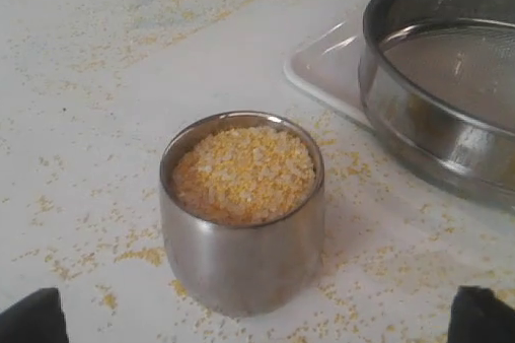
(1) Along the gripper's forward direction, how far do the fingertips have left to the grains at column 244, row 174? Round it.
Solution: Close to 9 centimeters.
